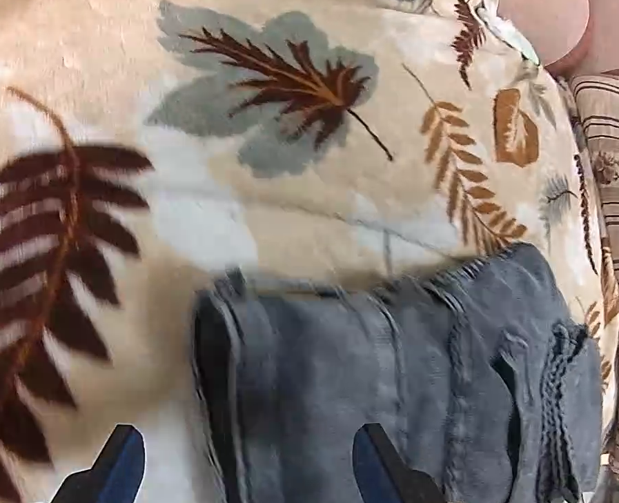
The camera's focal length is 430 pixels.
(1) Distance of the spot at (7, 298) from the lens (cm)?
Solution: 10.6
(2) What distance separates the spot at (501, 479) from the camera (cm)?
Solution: 17.3
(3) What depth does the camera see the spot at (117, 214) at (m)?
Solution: 0.138
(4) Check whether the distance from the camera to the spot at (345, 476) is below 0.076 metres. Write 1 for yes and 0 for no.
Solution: 0
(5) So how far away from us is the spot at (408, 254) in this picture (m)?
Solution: 0.240
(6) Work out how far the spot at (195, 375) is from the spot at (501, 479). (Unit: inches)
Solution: 6.1
